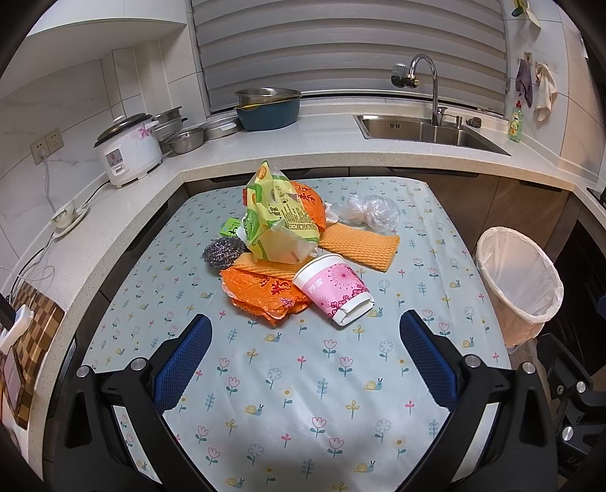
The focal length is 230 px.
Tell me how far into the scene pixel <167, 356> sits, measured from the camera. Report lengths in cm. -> 7.2 cm.
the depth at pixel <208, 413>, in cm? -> 20.3 cm.
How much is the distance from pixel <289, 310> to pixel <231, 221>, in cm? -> 23.0 cm.
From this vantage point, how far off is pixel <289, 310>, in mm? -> 294 mm.
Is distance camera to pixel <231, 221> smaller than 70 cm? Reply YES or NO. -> YES.
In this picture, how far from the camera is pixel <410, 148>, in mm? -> 554 mm.
